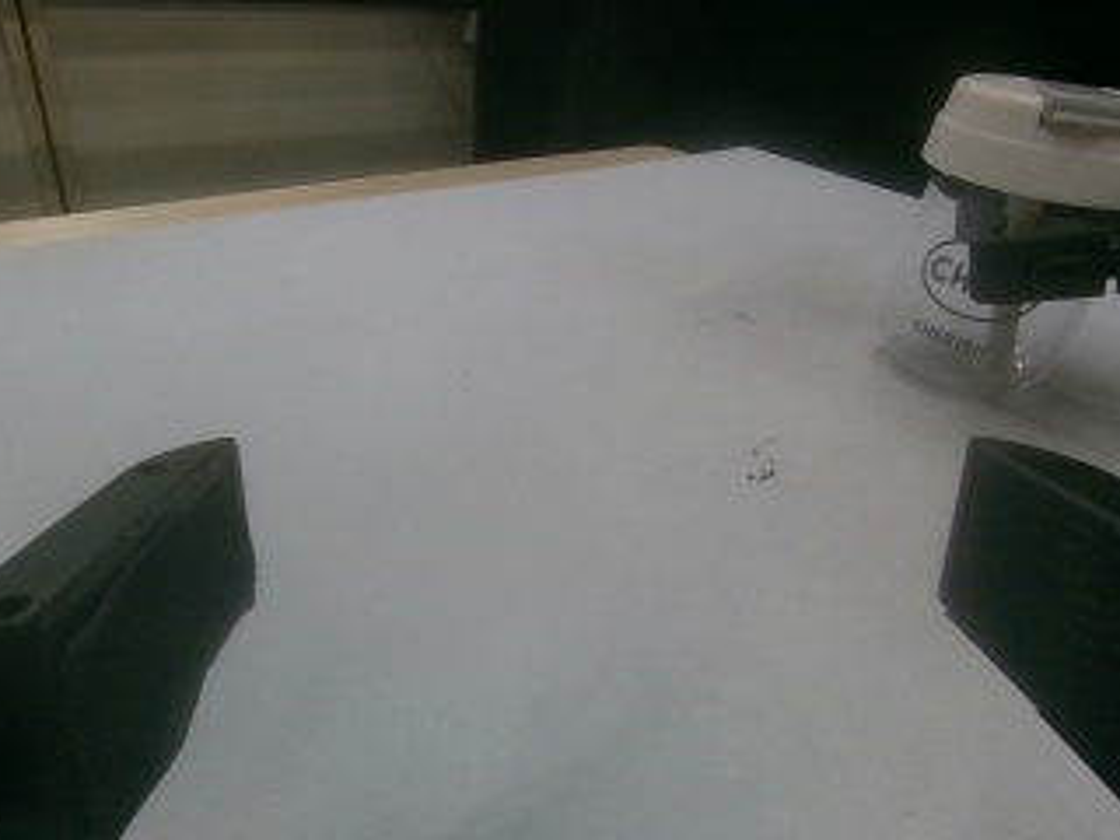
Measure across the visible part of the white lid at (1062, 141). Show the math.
Real size ≈ 3.9 cm
Opposite edges: (1052, 202), (1072, 84)
Size in pixels = √((1072 - 1052)² + (202 - 84)²) = 120 px
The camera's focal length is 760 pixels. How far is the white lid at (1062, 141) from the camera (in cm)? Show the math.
Depth = focal length · real size / size in pixels = 760 · 3.9 / 120 = 24.7 cm
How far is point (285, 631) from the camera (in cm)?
18.1
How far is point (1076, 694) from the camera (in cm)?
7.3
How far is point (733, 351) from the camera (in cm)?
33.1
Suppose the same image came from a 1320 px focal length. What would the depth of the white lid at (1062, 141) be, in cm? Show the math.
Depth = focal length · real size / size in pixels = 1320 · 3.9 / 120 = 42.9 cm
